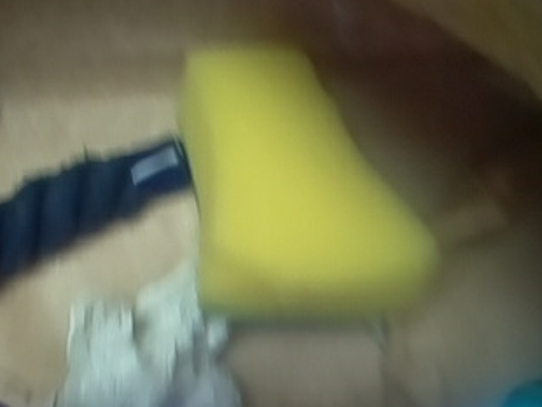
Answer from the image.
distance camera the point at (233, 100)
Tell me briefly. The depth is 11.6 cm.
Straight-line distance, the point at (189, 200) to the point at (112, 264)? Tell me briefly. It comes to 2.4 cm.
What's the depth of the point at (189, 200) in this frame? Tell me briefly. 14.0 cm or so.
